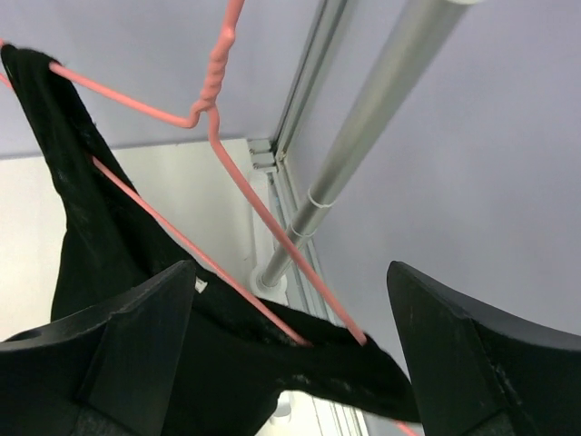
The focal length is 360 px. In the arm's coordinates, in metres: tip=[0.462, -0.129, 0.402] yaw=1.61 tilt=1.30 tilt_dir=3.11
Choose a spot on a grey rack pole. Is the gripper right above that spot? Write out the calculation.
Grey rack pole: pixel (427, 22)
Where the gripper would land: (258, 307)
Offset right in the picture ≈ 0.034 m
Offset up in the picture ≈ 0.072 m
Picture right, in the arm's axes = (cos(yaw), sin(yaw)) = (cos(1.61), sin(1.61)) = (-0.039, 0.999)
Picture up, in the arm's axes = (-sin(yaw), cos(yaw)) = (-0.999, -0.039)
Move = offset right × picture right + offset up × picture up = 0.034 × (-0.039, 0.999) + 0.072 × (-0.999, -0.039) = (-0.073, 0.031) m
New position = tip + move = (0.462, -0.129) + (-0.073, 0.031) = (0.389, -0.098) m
Length of the move = √((-0.073)² + 0.031²) = 0.079 m
Lined up (within 0.02 m)? 0.079 ≥ 0.02, so no
